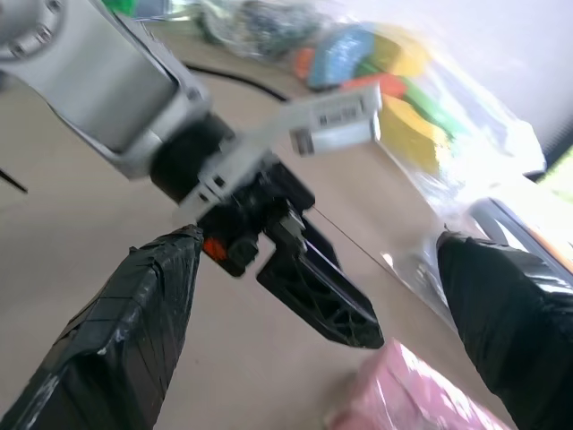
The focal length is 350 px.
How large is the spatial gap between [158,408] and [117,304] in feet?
0.089

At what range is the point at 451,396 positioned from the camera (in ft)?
0.702

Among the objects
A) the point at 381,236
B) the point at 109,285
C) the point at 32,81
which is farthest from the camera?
the point at 381,236

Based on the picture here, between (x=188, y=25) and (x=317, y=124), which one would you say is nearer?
(x=317, y=124)

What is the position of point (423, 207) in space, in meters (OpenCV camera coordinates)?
(0.190, -0.010, 0.475)

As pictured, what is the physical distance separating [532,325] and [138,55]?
154 mm

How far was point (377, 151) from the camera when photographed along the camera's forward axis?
1.789 ft

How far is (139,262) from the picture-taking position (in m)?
0.074

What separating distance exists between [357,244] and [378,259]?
27 mm

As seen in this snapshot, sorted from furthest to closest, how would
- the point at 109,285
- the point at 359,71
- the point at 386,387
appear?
the point at 359,71
the point at 386,387
the point at 109,285

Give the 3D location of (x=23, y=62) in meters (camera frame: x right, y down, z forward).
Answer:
(-0.099, -0.059, 0.134)

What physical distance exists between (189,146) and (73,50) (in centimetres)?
5.7

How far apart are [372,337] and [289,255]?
0.055 m

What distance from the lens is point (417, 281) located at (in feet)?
1.183

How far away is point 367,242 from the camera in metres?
0.387

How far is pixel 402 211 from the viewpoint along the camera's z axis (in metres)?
0.451

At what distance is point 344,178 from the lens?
469 mm

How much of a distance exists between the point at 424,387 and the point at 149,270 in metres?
0.206

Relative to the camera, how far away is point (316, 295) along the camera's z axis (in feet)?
0.535

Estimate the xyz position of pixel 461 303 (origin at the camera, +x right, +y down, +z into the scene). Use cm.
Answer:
(4.4, 2.2, 8.6)

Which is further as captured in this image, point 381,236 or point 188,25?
point 188,25

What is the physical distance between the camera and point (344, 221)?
402mm

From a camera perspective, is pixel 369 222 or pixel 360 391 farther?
pixel 369 222
